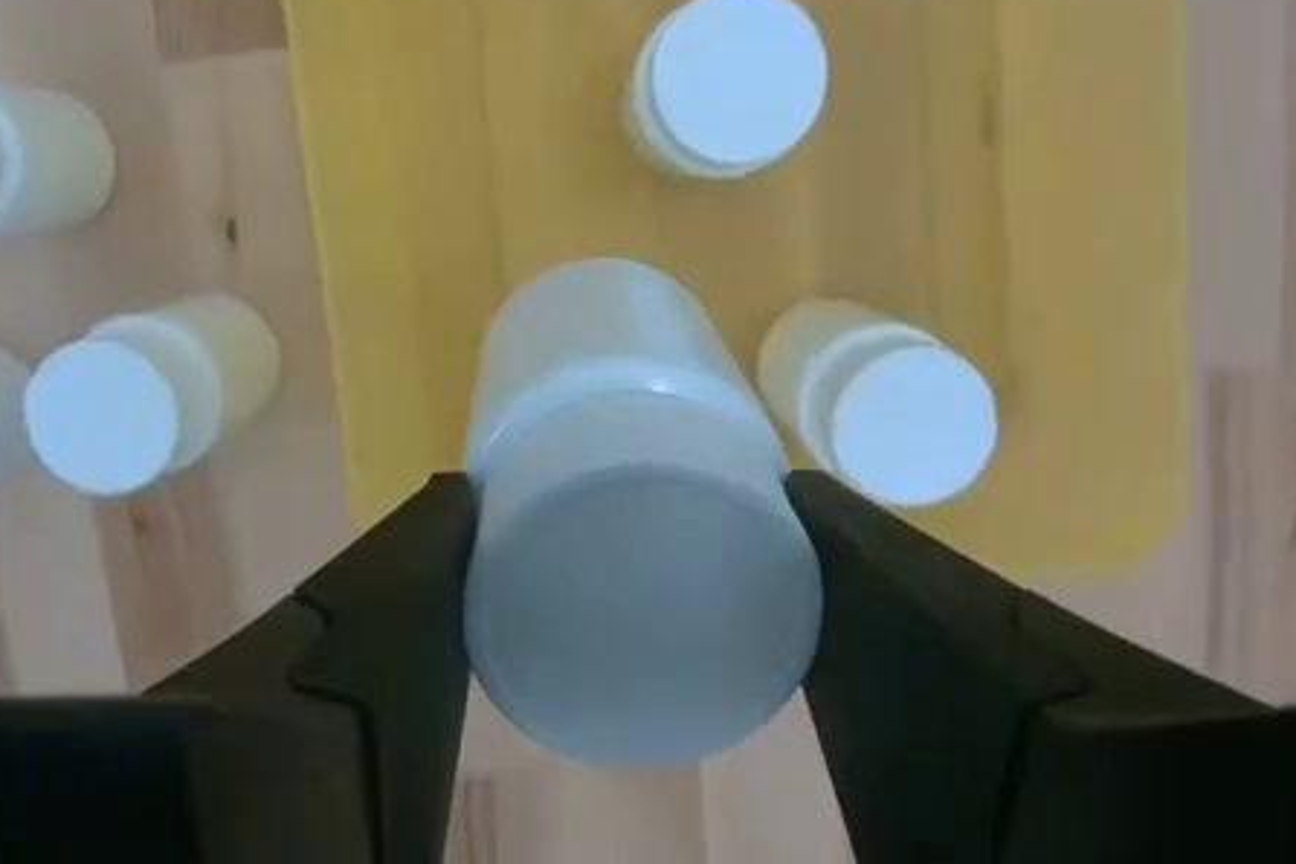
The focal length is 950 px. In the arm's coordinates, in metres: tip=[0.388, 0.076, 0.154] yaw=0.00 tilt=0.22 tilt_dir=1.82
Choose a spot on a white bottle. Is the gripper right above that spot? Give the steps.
White bottle: pixel (879, 398)
Spot straight below the gripper: (633, 510)
Gap right in the image ≈ 0.056 m
Gap up in the image ≈ -0.006 m, after correcting for the viewing angle (in raw pixels, the point is above the landing spot)
Image right, in the arm's axes = (cos(yaw), sin(yaw)) = (cos(0.00), sin(0.00)) = (1.000, 0.000)
Image up, in the arm's axes = (-sin(yaw), cos(yaw)) = (0.000, 1.000)
Move = gap right · image right + gap up · image up = 0.056 · (1.000, 0.000) + (-0.006) · (0.000, 1.000) = (0.056, -0.006) m
New position = tip + move = (0.388, 0.076) + (0.056, -0.006) = (0.444, 0.070) m
Distance to move = √(0.056² + (-0.006)²) = 0.056 m
Lined up (within 0.02 m)? 0.056 ≥ 0.02, so no
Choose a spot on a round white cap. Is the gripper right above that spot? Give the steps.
Round white cap: pixel (740, 53)
Spot straight below the gripper: (633, 510)
Gap right in the image ≈ 0.023 m
Gap up in the image ≈ 0.065 m
Image right, in the arm's axes = (cos(yaw), sin(yaw)) = (cos(0.00), sin(0.00)) = (1.000, 0.000)
Image up, in the arm's axes = (-sin(yaw), cos(yaw)) = (0.000, 1.000)
Move = gap right · image right + gap up · image up = 0.023 · (1.000, 0.000) + 0.065 · (0.000, 1.000) = (0.023, 0.065) m
New position = tip + move = (0.388, 0.076) + (0.023, 0.065) = (0.411, 0.141) m
Distance to move = √(0.023² + 0.065²) = 0.069 m
Lined up (within 0.02 m)? 0.069 ≥ 0.02, so no
